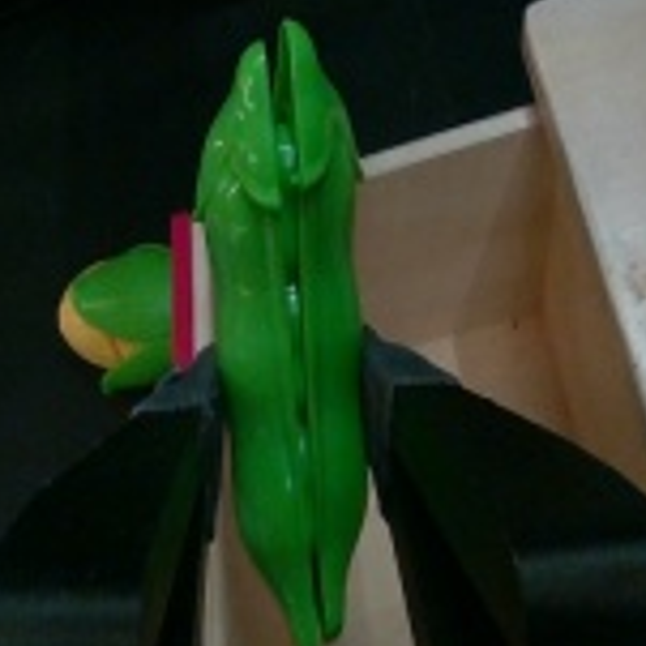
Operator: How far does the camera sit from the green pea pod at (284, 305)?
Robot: about 12.2 cm
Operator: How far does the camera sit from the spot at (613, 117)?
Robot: about 17.6 cm
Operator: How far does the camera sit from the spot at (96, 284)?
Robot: about 28.5 cm
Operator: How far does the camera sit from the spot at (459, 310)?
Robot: about 26.0 cm
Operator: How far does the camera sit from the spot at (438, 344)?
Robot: about 27.4 cm
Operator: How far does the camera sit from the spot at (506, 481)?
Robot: about 8.9 cm
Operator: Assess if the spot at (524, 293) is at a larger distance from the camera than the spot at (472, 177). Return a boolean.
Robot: true
